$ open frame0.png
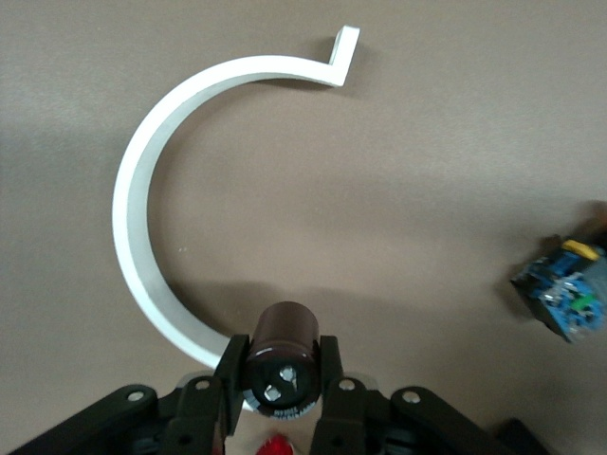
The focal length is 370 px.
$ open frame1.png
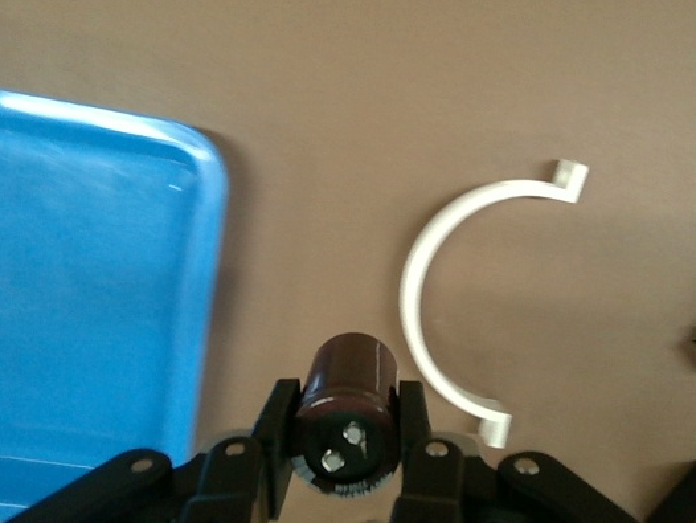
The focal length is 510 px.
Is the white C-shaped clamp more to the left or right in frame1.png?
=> Right
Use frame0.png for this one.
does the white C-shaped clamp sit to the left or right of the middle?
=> Left
